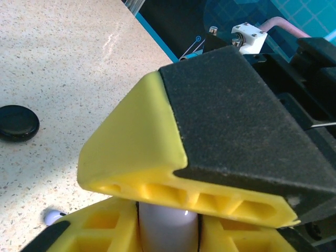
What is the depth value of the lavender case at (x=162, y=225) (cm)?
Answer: 6.1 centimeters
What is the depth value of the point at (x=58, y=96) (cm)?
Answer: 31.8 centimeters
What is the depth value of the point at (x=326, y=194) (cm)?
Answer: 3.9 centimeters
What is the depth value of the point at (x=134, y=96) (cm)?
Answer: 5.9 centimeters
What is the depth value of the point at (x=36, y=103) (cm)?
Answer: 29.0 centimeters
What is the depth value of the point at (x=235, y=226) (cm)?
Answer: 6.1 centimeters
